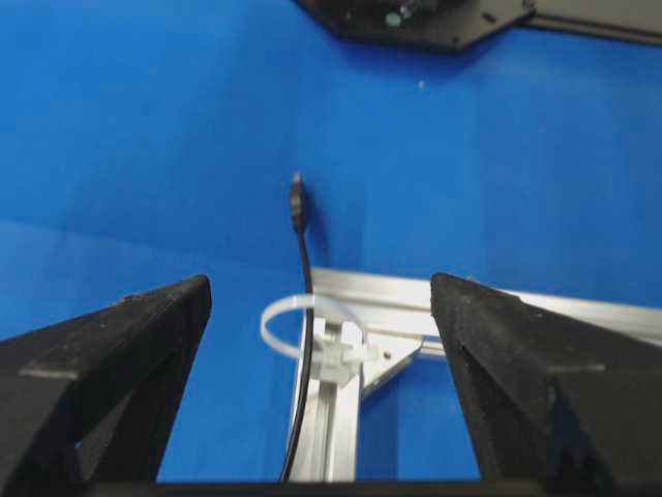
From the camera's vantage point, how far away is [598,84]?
0.477m

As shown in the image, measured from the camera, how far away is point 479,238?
38.7 cm

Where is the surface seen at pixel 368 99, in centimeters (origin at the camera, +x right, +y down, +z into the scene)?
(2.8, -10.4, 44.3)

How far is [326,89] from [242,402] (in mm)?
223

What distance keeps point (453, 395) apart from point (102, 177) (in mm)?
228

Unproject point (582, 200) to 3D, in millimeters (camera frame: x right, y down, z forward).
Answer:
(157, -35, 412)

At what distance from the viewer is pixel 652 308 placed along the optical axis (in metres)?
0.372

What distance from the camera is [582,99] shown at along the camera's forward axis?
466 millimetres

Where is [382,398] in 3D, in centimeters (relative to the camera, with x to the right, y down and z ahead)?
(2.7, 6.8, 32.5)

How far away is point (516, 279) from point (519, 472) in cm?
26.9

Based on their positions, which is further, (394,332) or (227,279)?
(227,279)

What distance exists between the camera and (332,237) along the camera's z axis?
37.6cm

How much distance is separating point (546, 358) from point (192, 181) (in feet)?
1.042

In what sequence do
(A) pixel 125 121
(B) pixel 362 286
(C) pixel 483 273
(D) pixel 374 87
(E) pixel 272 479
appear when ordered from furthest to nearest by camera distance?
(D) pixel 374 87
(A) pixel 125 121
(C) pixel 483 273
(B) pixel 362 286
(E) pixel 272 479

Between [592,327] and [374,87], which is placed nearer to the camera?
[592,327]

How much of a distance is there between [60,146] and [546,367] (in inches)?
14.29

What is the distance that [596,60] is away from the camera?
0.492m

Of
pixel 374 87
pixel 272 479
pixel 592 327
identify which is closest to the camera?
pixel 592 327

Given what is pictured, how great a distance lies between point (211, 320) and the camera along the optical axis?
1.115 ft

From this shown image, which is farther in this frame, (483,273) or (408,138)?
(408,138)

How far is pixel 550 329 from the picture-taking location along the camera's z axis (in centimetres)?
10.9

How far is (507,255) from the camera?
1.254 ft
